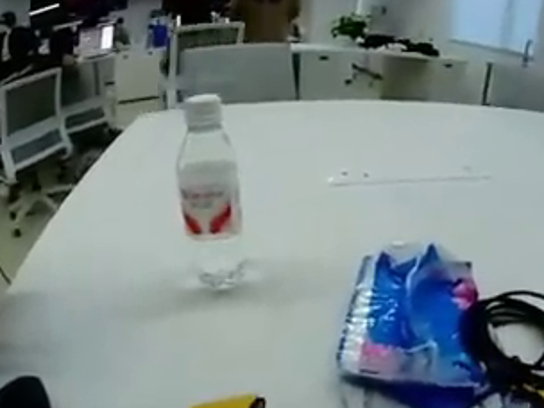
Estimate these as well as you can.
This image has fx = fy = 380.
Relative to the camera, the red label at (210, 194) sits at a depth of 311mm.
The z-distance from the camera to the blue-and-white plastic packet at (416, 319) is 256mm.
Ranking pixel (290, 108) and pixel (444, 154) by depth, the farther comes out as pixel (290, 108).
